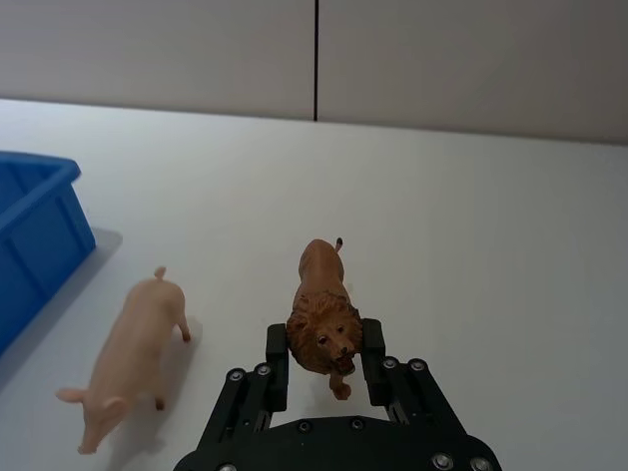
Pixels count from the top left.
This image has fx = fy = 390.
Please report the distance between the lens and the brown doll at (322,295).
I'd estimate 16.8 cm.
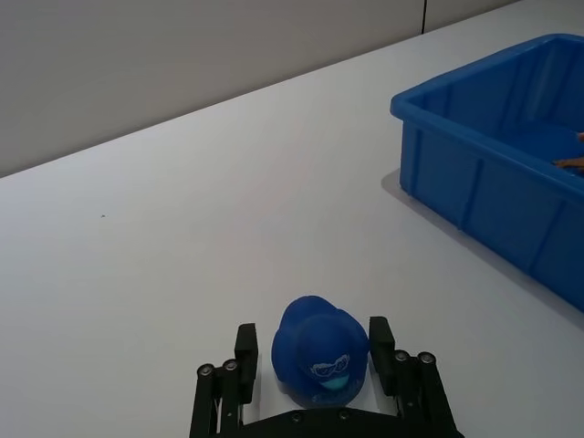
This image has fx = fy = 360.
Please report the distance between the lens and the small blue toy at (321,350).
I'd estimate 14.4 cm.
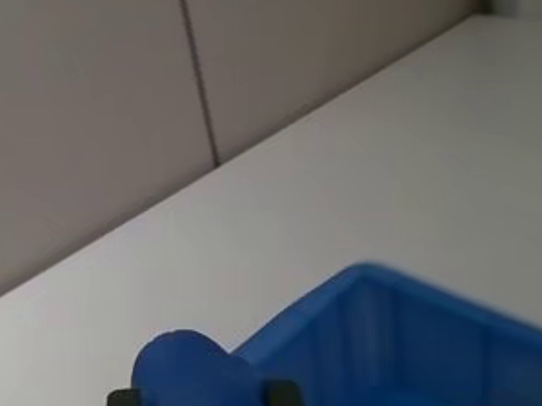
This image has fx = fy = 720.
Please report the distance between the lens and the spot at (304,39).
I'd estimate 68.7 cm.
